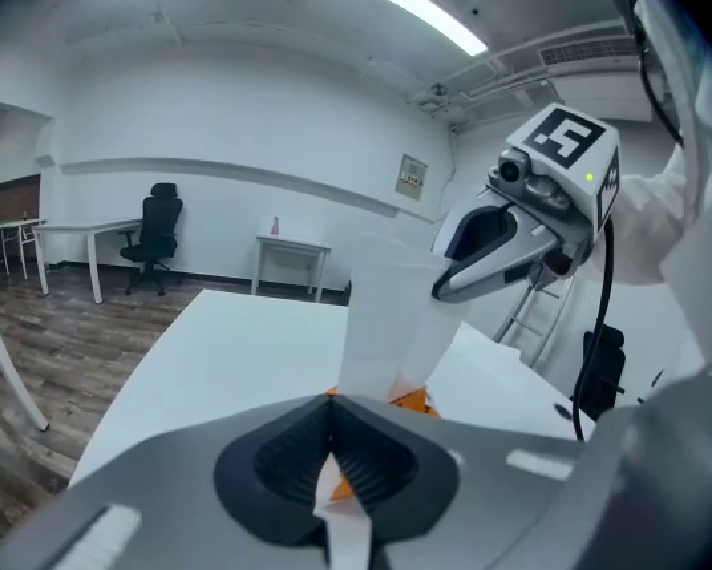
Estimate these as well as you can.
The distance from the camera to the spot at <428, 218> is 2.7 m.
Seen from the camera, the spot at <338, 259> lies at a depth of 2.5 m.
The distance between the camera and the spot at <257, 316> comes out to 0.4 m.
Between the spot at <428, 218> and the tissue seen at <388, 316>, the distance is 2.9 m.
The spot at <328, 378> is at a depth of 0.3 m.
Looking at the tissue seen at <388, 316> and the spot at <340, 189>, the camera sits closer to the tissue seen at <388, 316>.
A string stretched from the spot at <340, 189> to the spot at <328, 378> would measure 2.3 m.
